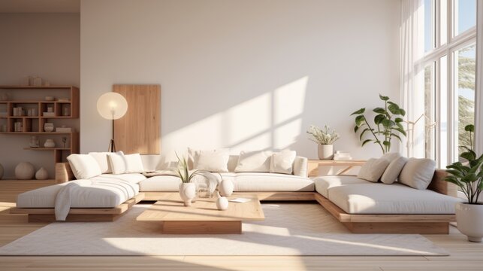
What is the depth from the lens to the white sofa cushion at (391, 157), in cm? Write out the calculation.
Edge pixels: (380, 157), (400, 155)
Physical span across the line of sight ≈ 26.0 cm
Span in the image = √((400 - 380)² + (157 - 155)²) = 20 px
Focal length ≈ 420 px
Depth = focal length × physical span / span in the image = 420 × 26.0 / 20 = 546.0 cm
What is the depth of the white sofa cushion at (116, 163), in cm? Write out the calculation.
Edge pixels: (116, 152), (116, 174)
Physical span across the line of sight ≈ 33.2 cm
Span in the image = 174 - 152 = 22 px
Depth = focal length × physical span / span in the image = 420 × 33.2 / 22 = 633.8 cm
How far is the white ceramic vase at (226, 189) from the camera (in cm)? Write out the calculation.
Edge pixels: (226, 178), (226, 197)
Physical span across the line of sight ≈ 21.1 cm
Span in the image = 197 - 178 = 19 px
Depth = focal length × physical span / span in the image = 420 × 21.1 / 19 = 466.4 cm
